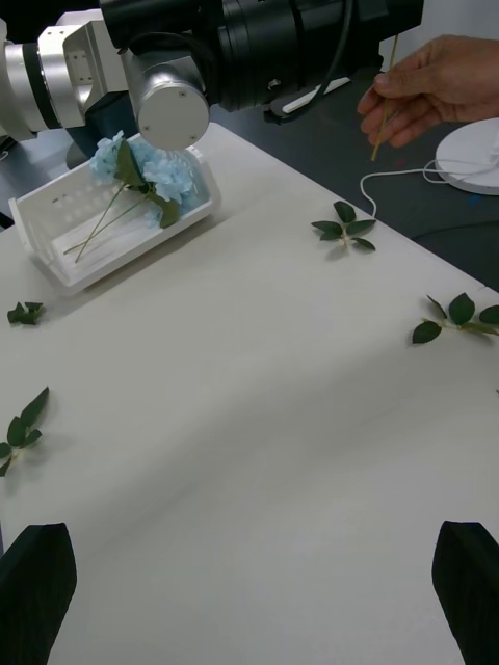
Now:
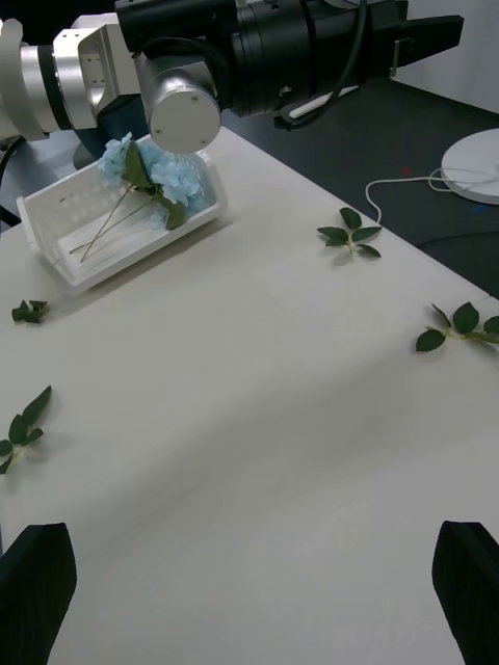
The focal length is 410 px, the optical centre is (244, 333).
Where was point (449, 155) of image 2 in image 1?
[443, 147]
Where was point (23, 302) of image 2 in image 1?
[18, 304]
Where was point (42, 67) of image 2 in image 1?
[27, 65]
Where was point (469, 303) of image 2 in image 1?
[464, 294]
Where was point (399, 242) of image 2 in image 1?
[394, 235]
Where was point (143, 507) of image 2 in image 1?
[143, 506]
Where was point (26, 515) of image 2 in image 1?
[26, 516]
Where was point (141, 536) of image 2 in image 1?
[142, 535]
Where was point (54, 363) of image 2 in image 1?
[51, 364]
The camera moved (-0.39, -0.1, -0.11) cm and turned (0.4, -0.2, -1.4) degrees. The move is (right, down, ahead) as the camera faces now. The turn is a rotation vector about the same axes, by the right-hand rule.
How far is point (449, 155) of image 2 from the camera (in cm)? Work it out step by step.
Same point in image 1: (443, 147)
Lens distortion: small
Corrected for the turn = (443, 147) rotated by (-0.4, 0.2, 1.4) degrees = (449, 155)
Shift in x = 449 - 449 = 0 px, too small to triangulate
Depth by eye ≈ 189.3 cm
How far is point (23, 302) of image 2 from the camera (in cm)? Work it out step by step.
Same point in image 1: (18, 304)
Lens distortion: small
Corrected for the turn = (18, 304) rotated by (-0.4, 0.2, 1.4) degrees = (21, 301)
Shift in x = 21 - 23 = -2 px, too small to triangulate
Depth by eye ≈ 79.6 cm
